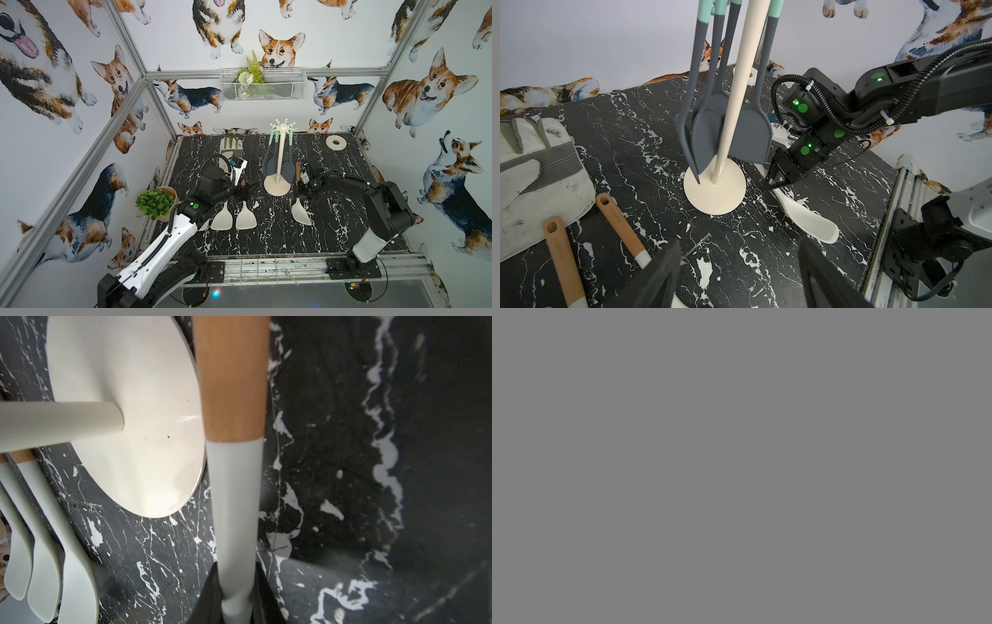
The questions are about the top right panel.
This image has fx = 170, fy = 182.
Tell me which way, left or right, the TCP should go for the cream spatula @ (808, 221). Right.
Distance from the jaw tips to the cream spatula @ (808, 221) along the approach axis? 190 millimeters.
